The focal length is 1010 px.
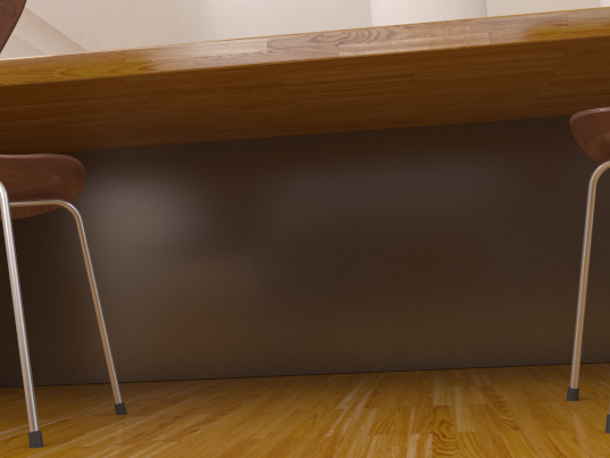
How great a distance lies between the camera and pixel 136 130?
2.20 meters

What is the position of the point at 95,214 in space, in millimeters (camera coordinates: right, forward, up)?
(-505, 2430, 36)

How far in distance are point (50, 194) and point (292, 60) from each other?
0.46 meters

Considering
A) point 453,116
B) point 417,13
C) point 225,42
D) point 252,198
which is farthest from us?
point 417,13

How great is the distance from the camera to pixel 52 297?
7.97ft

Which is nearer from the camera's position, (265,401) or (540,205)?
(265,401)

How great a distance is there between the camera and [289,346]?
7.71 ft

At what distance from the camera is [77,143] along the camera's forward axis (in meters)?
2.34

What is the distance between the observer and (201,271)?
2388mm

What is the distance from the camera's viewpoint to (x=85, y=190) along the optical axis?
7.99 feet

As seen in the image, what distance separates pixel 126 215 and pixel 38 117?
47 centimetres

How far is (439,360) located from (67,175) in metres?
1.07

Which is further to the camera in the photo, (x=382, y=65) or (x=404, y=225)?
(x=404, y=225)

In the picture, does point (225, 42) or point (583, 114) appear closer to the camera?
point (583, 114)

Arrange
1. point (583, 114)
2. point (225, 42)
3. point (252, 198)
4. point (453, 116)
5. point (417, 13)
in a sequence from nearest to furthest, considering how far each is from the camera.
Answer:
1. point (583, 114)
2. point (225, 42)
3. point (453, 116)
4. point (252, 198)
5. point (417, 13)

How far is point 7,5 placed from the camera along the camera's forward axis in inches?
53.8

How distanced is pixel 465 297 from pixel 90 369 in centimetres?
90

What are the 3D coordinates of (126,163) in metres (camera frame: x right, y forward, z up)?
(-0.43, 2.43, 0.16)

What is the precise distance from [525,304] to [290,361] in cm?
55

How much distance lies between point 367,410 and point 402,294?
81 cm

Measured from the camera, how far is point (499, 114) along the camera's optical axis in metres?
2.24

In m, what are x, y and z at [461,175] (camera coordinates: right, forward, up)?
(0.36, 2.32, 0.12)

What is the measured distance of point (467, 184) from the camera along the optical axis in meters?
2.32
